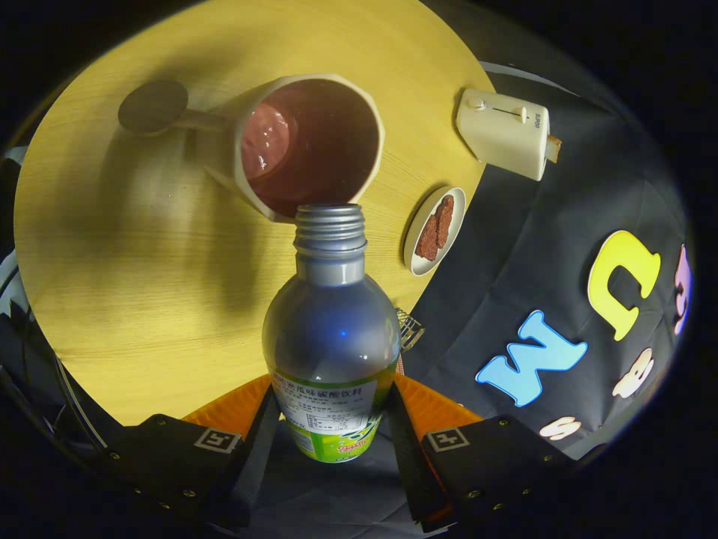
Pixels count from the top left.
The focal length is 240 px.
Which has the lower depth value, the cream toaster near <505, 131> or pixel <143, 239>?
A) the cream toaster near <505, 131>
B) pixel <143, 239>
B)
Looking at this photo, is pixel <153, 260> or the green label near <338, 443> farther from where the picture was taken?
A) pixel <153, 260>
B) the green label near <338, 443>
A)
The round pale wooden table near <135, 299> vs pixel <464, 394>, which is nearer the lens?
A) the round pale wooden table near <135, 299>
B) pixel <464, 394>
A)
